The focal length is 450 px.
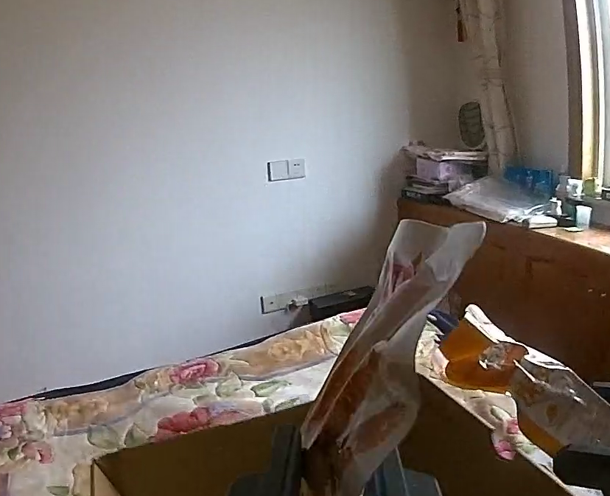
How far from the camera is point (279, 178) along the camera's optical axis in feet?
6.50

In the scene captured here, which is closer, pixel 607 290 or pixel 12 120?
pixel 607 290

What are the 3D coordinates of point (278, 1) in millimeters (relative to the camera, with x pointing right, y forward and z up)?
(-134, 1787, 1097)

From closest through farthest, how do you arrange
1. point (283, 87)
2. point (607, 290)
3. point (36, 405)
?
1. point (36, 405)
2. point (607, 290)
3. point (283, 87)

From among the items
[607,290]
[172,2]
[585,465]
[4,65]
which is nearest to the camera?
[585,465]

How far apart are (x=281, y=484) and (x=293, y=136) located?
6.415ft

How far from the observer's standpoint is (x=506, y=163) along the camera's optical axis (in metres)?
1.91

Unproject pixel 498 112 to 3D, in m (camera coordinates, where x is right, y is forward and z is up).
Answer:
(0.859, 1.872, 0.646)

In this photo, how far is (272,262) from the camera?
2.05 m

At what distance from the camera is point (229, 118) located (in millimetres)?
1829

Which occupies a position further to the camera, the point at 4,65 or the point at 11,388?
the point at 11,388

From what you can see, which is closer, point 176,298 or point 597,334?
point 597,334

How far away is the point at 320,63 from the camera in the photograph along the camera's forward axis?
1.93 meters

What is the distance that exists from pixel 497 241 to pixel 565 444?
1.66m

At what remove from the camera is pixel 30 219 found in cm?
156.9

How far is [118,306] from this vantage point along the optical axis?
1.80 meters

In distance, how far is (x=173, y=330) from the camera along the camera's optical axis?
6.302ft

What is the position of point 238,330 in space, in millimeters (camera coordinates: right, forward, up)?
(-310, 2052, -375)

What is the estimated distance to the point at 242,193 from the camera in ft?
6.31

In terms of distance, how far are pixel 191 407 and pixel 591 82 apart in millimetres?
1928

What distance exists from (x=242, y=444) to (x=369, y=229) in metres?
1.93

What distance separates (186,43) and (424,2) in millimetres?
1225

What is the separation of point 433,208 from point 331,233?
0.49 meters
